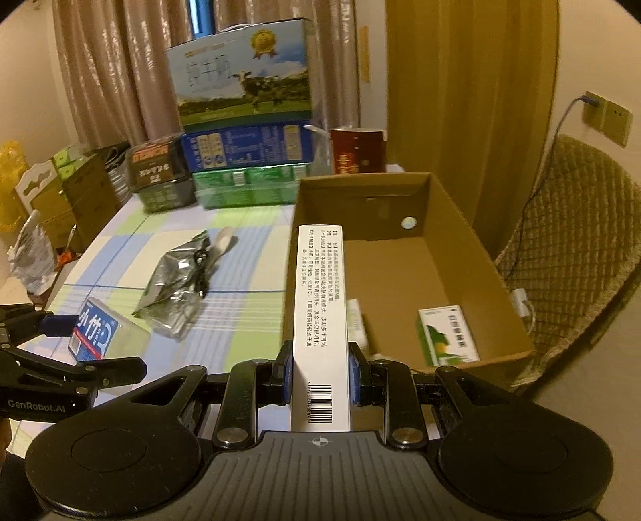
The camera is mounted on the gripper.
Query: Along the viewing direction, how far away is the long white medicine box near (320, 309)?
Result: 13.6 centimetres
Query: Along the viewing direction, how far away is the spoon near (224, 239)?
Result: 54.2 centimetres
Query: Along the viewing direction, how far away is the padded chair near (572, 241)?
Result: 51.4 centimetres
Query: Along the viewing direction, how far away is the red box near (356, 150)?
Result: 50.9 centimetres
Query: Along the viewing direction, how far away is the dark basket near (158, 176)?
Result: 59.6 centimetres
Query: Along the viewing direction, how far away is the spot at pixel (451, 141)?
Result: 68.4 centimetres
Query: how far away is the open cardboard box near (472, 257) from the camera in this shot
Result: 31.6 centimetres
